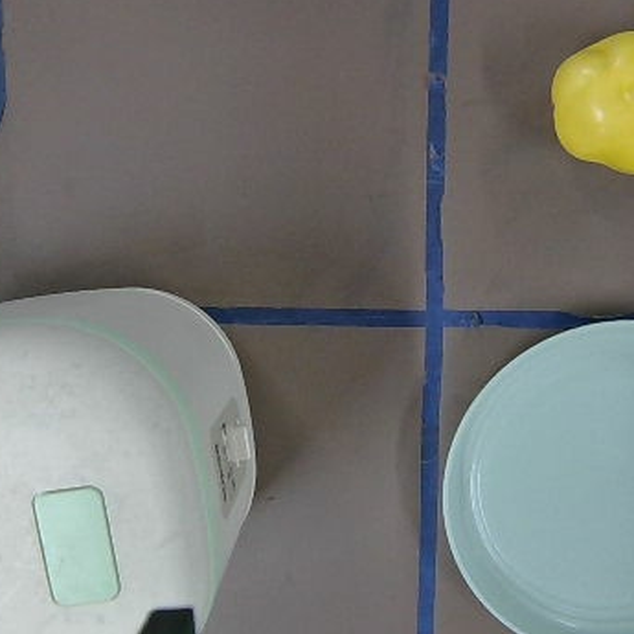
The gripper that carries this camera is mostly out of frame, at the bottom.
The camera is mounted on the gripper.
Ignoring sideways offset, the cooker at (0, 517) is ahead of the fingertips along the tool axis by 150 millimetres.
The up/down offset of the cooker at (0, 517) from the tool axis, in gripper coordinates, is 31 millimetres down.
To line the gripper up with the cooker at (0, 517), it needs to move 155 millimetres to the left.
